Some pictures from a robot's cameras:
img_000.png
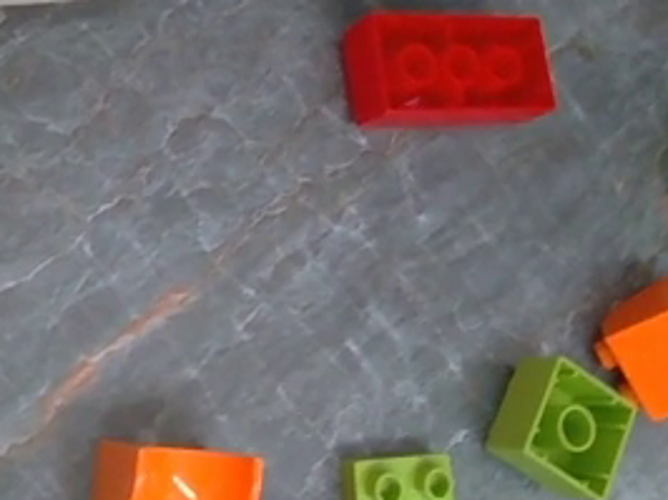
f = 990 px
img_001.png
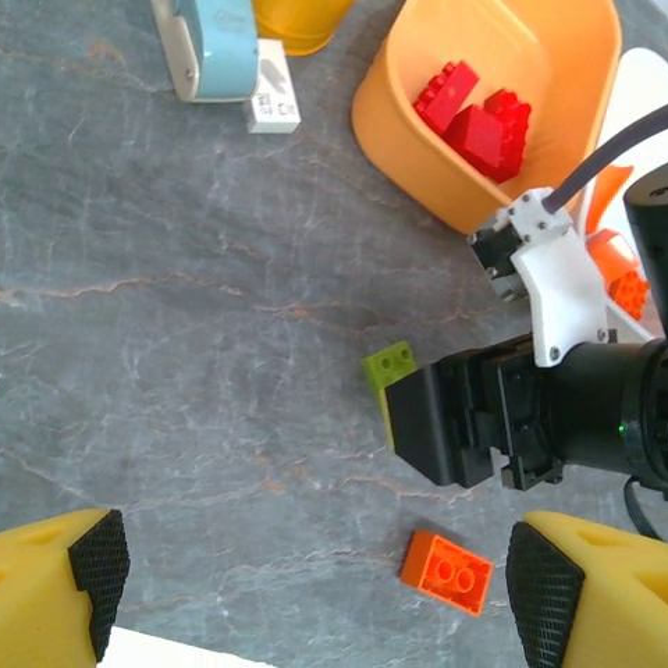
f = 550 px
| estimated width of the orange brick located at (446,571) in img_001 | 3.3 centimetres. |
